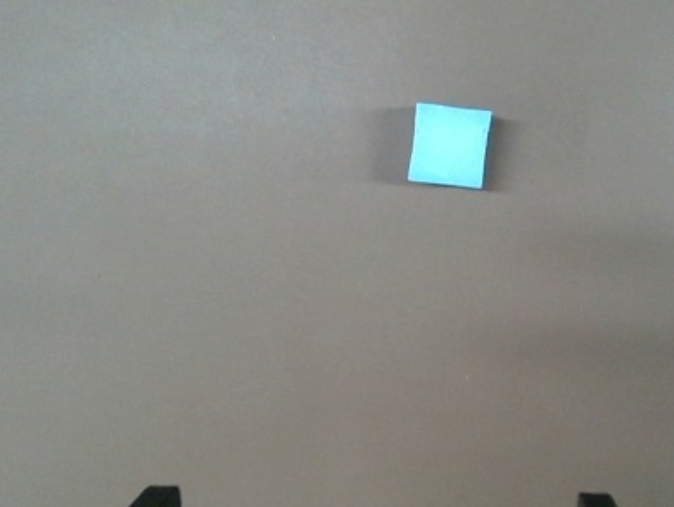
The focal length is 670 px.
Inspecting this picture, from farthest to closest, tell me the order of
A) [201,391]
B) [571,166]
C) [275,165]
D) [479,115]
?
[201,391] → [275,165] → [571,166] → [479,115]

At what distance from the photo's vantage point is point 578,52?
559mm

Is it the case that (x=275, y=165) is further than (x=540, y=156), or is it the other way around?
(x=275, y=165)

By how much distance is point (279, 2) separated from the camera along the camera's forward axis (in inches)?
23.40

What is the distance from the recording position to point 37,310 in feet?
2.204

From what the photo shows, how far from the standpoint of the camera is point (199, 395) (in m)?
0.659

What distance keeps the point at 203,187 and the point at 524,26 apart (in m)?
0.317

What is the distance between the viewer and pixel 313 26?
1.944 feet

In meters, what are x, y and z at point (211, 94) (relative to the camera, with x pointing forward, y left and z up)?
(0.615, 0.108, 0.140)

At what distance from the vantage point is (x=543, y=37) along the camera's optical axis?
0.562 meters

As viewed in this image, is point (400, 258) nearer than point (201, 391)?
Yes

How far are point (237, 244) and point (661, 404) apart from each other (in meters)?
0.421

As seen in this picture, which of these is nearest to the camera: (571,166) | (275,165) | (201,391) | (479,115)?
(479,115)

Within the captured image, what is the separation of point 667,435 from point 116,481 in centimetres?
53.9

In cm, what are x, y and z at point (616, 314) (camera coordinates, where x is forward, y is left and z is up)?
(58.4, -25.5, -5.5)

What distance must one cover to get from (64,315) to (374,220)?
1.015 feet

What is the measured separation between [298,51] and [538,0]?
0.211 metres

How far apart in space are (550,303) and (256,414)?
29.8 centimetres

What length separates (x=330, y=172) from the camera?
608 millimetres

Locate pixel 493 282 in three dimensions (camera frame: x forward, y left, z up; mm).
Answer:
(598, -143, -27)

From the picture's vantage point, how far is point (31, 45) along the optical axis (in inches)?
25.00

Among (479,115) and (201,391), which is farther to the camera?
(201,391)

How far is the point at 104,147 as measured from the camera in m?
0.638
